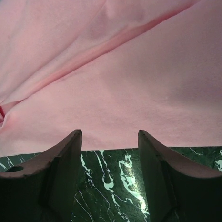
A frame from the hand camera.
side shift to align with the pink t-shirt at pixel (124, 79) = right 1.5 cm
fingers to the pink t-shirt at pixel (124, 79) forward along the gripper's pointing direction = 6.0 cm
